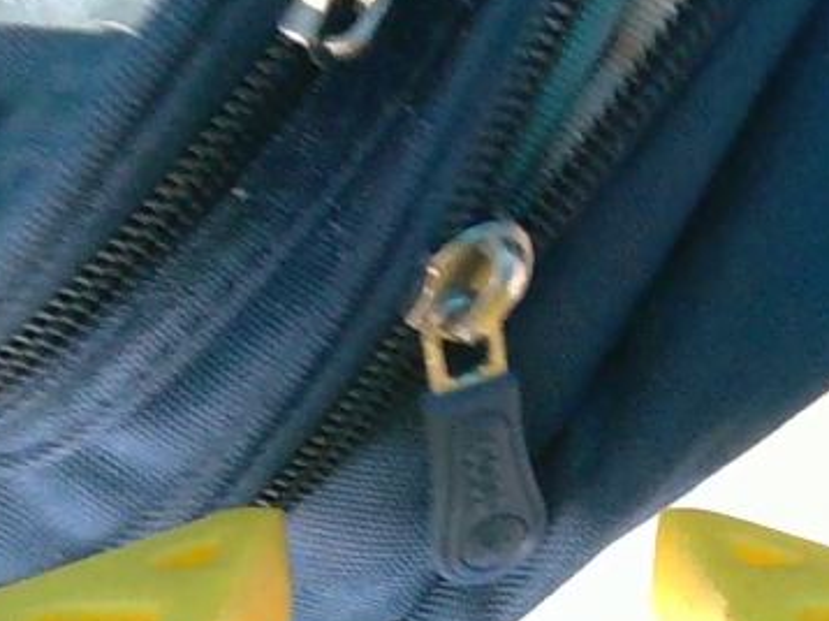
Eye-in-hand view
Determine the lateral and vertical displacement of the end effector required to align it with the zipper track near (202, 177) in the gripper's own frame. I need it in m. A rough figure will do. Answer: 0.03 m left, then 0.04 m up.
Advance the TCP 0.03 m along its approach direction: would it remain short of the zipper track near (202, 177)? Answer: No.
